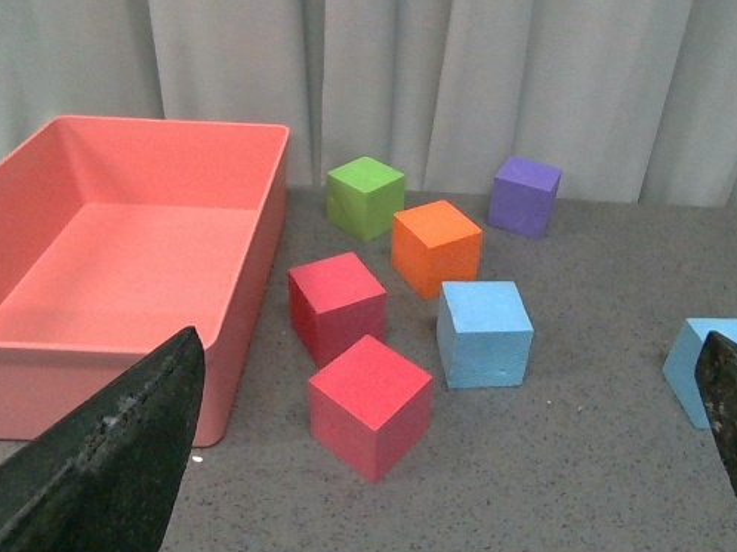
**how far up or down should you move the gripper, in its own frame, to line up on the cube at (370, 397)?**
Move 0.21 metres down.

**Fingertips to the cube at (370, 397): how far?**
The gap is 0.29 metres.

